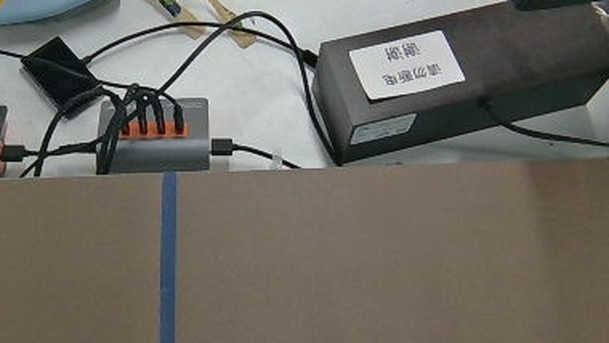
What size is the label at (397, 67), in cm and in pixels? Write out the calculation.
Real span: about 7.8 cm
Edge pixels: (359, 77), (453, 54)
Apparent span = sqrt((453 - 359)^2 + (77 - 54)^2) = 97 px
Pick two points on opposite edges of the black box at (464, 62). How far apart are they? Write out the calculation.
Real span: about 9.7 cm
Edge pixels: (453, 15), (480, 129)
Apparent span = sqrt((480 - 453)^2 + (129 - 15)^2) = 117 px
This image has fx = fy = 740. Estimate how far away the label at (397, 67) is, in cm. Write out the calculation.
Depth = focal length * real span / apparent span = 740 * 7.8 / 97 = 59.5 cm
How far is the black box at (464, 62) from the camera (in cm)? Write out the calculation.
Depth = focal length * real span / apparent span = 740 * 9.7 / 117 = 61.4 cm
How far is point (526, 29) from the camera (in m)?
0.60
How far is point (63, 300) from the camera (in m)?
0.48
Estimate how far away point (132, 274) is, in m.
0.48
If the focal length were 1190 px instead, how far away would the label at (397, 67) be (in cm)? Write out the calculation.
Depth = focal length * real span / apparent span = 1190 * 7.8 / 97 = 95.7 cm
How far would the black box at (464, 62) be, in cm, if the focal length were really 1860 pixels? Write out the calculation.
Depth = focal length * real span / apparent span = 1860 * 9.7 / 117 = 154.2 cm
